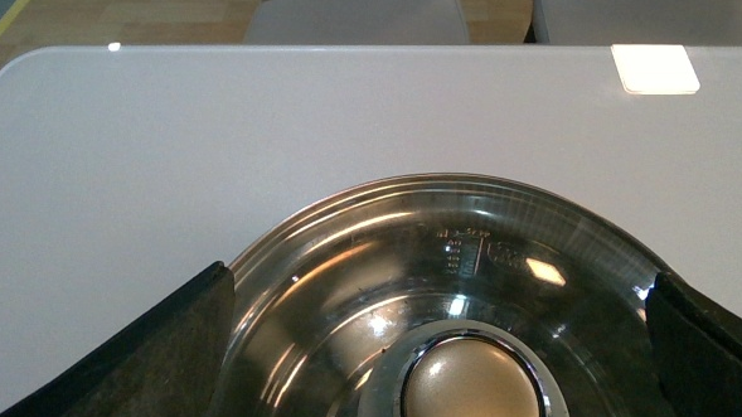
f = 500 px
**Question:** how far do my fingers have to go to hit the knob near column 475, row 405, each way
**Answer:** Right by 1.5cm, down by 5.8cm, forward by 1.4cm.

